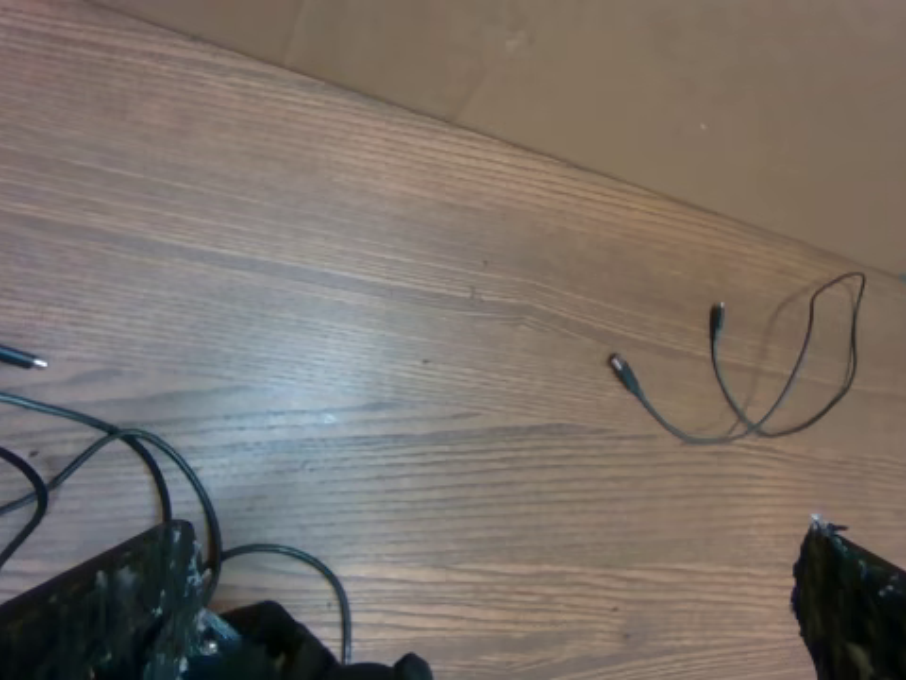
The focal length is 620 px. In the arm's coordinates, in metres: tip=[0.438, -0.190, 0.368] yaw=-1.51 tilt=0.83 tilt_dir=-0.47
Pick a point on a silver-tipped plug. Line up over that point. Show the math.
Silver-tipped plug: at (25, 356)
Where the gripper would land: (233, 501)
Error right in the image ≈ -0.129 m
Error up in the image ≈ 0.087 m
Image right, in the arm's axes = (cos(yaw), sin(yaw)) = (cos(-1.51), sin(-1.51)) = (0.061, -0.998)
Image up, in the arm's axes = (-sin(yaw), cos(yaw)) = (0.998, 0.061)
Move = error right * image right + error up * image up = -0.129 * (0.061, -0.998) + 0.087 * (0.998, 0.061) = (0.079, 0.134) m
New position = tip + move = (0.438, -0.190) + (0.079, 0.134) = (0.517, -0.056) m
Length of the move = sqrt(0.079^2 + 0.134^2) = 0.156 m
Lined up to begin with (within 0.02 m)? 0.156 >= 0.02, so no
